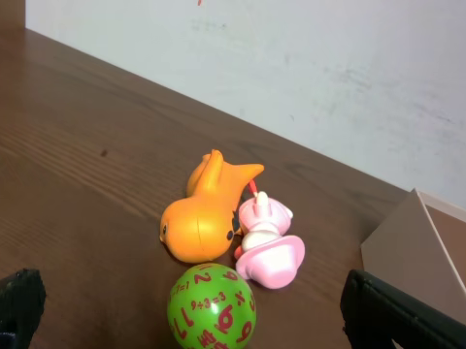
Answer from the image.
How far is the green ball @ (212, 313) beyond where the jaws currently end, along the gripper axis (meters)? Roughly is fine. Estimated 0.08 meters.
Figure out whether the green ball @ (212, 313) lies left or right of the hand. Confirmed: right.
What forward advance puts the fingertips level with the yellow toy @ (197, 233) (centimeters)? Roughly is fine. 15 centimeters.
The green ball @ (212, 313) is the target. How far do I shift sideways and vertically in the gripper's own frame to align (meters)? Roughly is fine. It's 0.02 meters right and 0.10 meters down.
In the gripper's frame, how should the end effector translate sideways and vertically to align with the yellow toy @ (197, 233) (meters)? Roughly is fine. Shift 0.01 meters right and 0.09 meters down.
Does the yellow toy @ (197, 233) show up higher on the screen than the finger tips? Yes.
